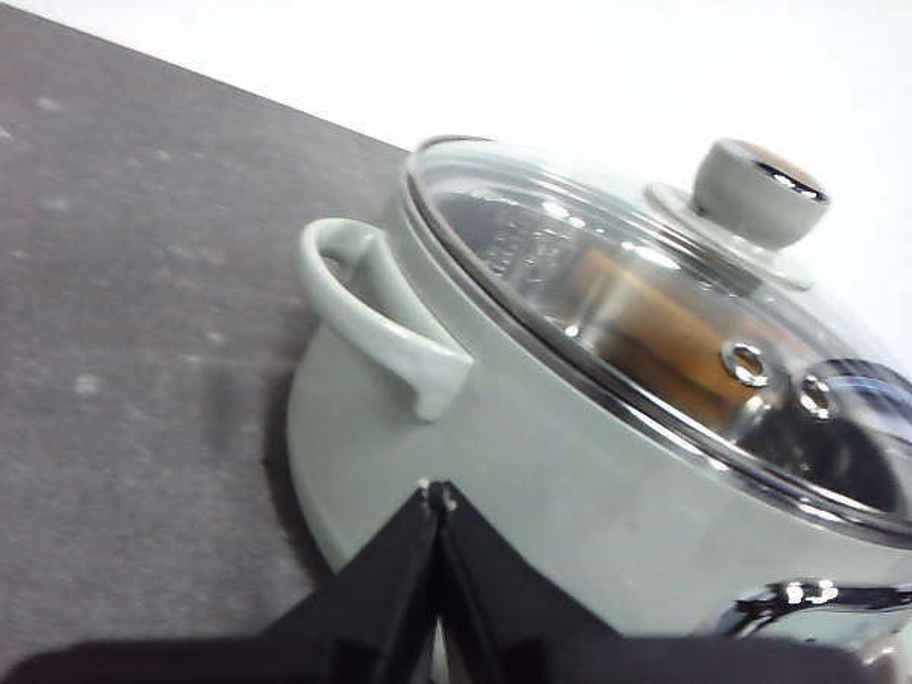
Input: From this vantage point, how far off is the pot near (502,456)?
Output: around 19.3 cm
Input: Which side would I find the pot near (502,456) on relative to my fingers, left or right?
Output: right
